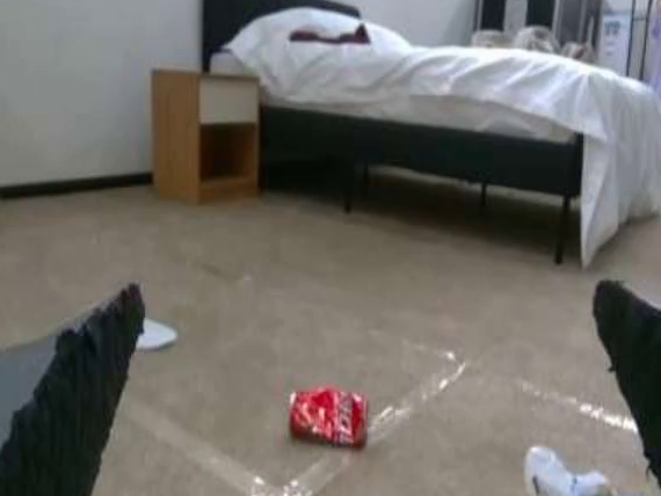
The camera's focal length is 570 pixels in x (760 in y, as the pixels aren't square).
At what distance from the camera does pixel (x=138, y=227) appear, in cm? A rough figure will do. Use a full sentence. The distance between the lens and pixel (x=138, y=227) is 216 centimeters.
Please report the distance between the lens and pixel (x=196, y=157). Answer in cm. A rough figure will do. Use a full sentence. The camera sees pixel (x=196, y=157) at a depth of 253 centimeters.
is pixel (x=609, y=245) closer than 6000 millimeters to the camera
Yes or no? yes
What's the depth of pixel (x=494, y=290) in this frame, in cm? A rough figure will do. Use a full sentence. From the viewpoint of this photo, pixel (x=494, y=290) is 174 centimeters away.
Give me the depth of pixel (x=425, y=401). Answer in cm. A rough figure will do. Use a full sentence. The z-distance from the camera to pixel (x=425, y=401) is 108 centimeters.
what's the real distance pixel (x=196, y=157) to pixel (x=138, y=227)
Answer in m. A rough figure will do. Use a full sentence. From pixel (x=196, y=157) to pixel (x=138, y=227) it is 0.47 meters.
